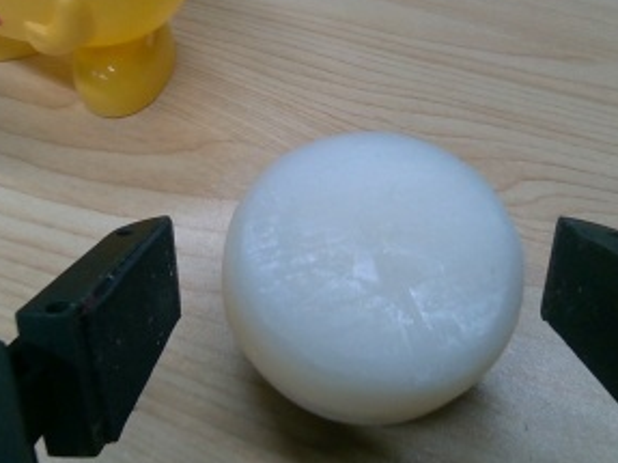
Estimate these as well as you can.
- gripper aperture needed for the white ball at (373, 276)? Reply in plain English.
- The white ball at (373, 276) measures 6.2 centimeters across.
- What distance is the white ball at (373, 276) from the camera at? Reply in plain English.
- Measured from the camera, the white ball at (373, 276) is 9.4 centimeters away.
